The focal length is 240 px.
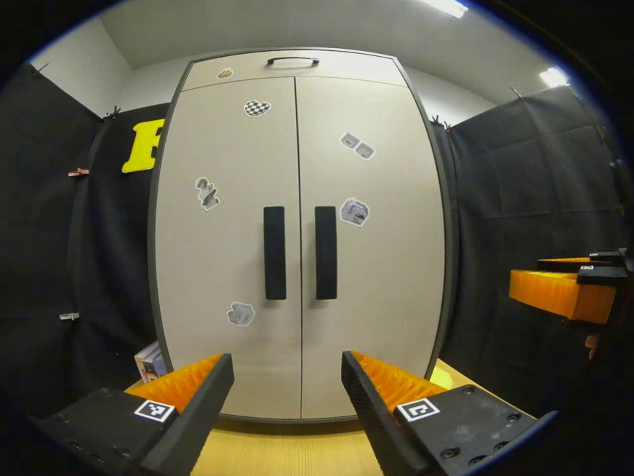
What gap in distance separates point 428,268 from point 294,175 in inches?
11.03

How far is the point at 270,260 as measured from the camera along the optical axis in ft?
1.027

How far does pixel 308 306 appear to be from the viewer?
34.4 cm

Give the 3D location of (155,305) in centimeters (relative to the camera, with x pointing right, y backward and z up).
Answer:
(-28.5, -32.5, -13.6)

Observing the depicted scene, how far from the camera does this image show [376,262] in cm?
35.5

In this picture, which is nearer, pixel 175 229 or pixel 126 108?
pixel 175 229

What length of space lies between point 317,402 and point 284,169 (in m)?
0.480

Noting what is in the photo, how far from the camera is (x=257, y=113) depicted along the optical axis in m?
0.360

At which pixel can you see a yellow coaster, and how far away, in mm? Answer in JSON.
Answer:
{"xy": [440, 377], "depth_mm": 527}

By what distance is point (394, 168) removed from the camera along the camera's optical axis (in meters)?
0.366

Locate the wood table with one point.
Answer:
(288, 462)

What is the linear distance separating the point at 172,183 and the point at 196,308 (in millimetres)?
251

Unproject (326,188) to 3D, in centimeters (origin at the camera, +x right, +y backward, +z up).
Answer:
(1.5, -35.7, 8.7)

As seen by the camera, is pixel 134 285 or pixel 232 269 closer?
pixel 232 269

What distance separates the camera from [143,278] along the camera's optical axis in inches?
28.72

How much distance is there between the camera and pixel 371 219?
35.8cm

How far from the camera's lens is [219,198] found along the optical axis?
345mm

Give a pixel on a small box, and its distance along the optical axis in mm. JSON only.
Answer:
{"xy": [150, 360], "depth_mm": 378}

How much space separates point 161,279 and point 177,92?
46.8cm
